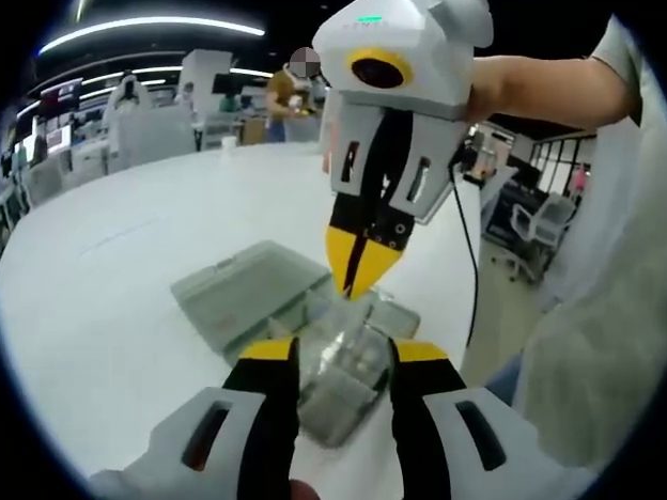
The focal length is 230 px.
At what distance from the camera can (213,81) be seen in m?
2.717

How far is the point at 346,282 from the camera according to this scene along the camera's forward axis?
0.147 metres

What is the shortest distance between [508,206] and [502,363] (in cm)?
190.4

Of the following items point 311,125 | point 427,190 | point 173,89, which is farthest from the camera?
point 173,89

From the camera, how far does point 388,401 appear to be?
183 mm

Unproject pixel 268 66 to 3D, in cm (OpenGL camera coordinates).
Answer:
(-133.9, 364.7, -331.2)

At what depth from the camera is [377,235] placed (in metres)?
0.129

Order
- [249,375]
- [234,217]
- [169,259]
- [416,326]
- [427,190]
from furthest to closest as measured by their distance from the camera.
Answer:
1. [234,217]
2. [169,259]
3. [416,326]
4. [427,190]
5. [249,375]

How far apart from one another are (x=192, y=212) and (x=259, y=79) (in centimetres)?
439.1

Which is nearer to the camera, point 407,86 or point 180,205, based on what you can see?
point 407,86

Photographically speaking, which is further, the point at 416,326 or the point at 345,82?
the point at 416,326

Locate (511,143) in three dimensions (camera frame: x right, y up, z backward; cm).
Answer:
(385.4, 227.7, -338.0)

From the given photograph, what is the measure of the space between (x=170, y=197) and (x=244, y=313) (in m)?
0.444

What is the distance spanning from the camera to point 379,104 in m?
0.109

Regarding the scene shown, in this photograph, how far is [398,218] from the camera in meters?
0.123

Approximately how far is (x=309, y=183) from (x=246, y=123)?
350.5cm

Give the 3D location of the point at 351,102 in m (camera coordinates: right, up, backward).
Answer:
(0.010, 0.091, -0.119)

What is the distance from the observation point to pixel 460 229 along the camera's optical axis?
582mm

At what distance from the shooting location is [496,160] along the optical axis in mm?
3242

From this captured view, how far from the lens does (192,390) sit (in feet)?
0.498

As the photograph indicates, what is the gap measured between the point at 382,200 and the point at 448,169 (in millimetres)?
42

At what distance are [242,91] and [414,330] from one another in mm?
4491

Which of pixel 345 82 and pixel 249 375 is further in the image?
pixel 345 82
